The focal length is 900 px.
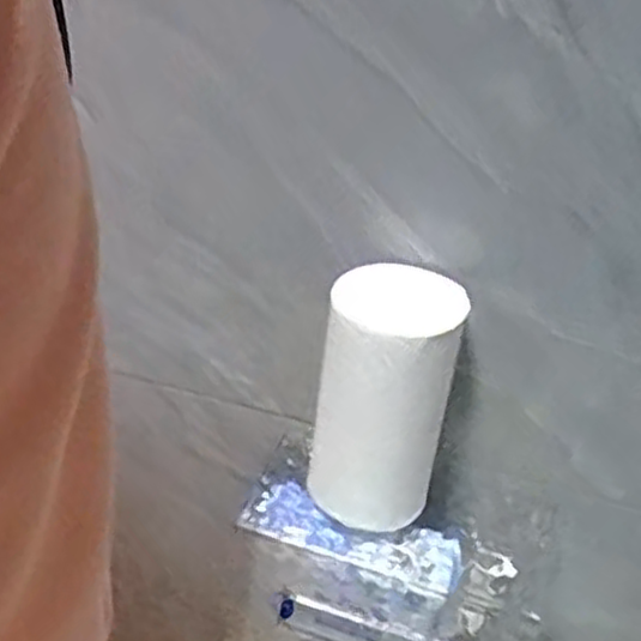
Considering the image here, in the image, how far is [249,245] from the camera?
18.80 inches

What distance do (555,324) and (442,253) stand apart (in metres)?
0.069

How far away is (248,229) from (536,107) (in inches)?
6.11

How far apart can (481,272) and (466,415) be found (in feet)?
0.292

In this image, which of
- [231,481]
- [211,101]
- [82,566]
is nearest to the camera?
[82,566]

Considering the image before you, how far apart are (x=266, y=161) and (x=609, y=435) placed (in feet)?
0.785

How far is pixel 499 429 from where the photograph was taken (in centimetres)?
50.8

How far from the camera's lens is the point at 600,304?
45.9 centimetres

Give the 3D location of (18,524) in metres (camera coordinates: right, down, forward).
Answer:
(-0.092, 0.062, 0.268)

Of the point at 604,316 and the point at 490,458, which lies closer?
the point at 604,316

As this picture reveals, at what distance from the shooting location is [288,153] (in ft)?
1.492

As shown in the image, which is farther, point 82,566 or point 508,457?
point 508,457

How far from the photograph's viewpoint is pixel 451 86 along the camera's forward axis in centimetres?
42.0

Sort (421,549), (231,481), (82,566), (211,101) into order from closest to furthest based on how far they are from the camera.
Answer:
(82,566)
(211,101)
(421,549)
(231,481)

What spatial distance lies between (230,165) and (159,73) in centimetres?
5.6

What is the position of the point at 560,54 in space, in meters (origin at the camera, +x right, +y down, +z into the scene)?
(0.102, -0.113, 0.393)

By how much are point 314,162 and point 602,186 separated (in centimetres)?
13.8

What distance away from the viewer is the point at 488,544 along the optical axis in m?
0.519

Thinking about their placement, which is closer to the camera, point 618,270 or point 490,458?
point 618,270

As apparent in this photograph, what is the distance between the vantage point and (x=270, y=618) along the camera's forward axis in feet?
1.703

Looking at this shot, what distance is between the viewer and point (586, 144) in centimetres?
41.2

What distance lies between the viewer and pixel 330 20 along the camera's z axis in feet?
1.362

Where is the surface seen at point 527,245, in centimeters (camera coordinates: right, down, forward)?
(10.3, -3.7, 45.4)
